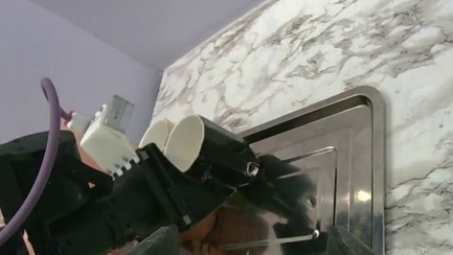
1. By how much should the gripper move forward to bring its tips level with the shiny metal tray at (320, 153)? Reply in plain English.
The approach-axis offset between the TCP and the shiny metal tray at (320, 153) is 272 millimetres.
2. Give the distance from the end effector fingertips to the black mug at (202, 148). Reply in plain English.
Measured from the fingertips, the black mug at (202, 148) is 340 millimetres away.
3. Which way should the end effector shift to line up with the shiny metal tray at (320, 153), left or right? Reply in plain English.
Relative to my fingers, the shiny metal tray at (320, 153) is on my right.
